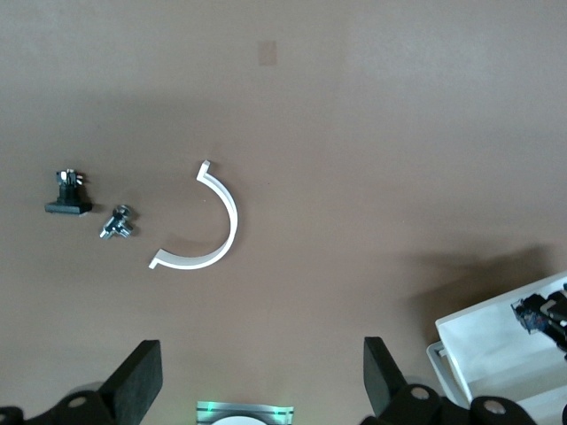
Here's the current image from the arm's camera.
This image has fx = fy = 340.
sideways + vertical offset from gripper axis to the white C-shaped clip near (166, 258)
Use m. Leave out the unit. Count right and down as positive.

(-0.180, 0.038)

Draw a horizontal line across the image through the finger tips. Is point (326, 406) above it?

no

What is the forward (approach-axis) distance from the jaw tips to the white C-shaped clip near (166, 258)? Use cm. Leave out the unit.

37.5

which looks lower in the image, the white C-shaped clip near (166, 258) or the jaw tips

the jaw tips

